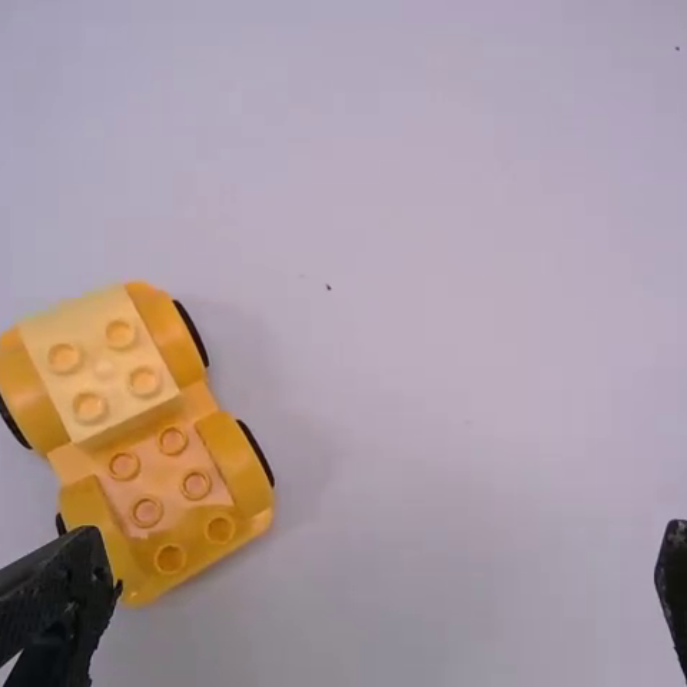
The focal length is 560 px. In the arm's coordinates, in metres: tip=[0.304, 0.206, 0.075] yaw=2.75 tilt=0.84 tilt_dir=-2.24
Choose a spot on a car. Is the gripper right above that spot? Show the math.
Car: pixel (98, 382)
Spot straight below the gripper: (292, 555)
Offset right in the image: about -0.063 m
Offset up in the image: about 0.046 m
Image right, in the arm's axes = (cos(yaw), sin(yaw)) = (cos(2.75), sin(2.75)) = (-0.924, 0.382)
Image up, in the arm's axes = (-sin(yaw), cos(yaw)) = (-0.382, -0.924)
Move = offset right * image right + offset up * image up = -0.063 * (-0.924, 0.382) + 0.046 * (-0.382, -0.924) = (0.041, -0.067) m
Goal = tip + move = (0.304, 0.206) + (0.041, -0.067) = (0.345, 0.139) m
Length of the move = sqrt(0.041^2 + (-0.067)^2) = 0.079 m
Lined up (within 0.02 m)? 0.079 >= 0.02, so no
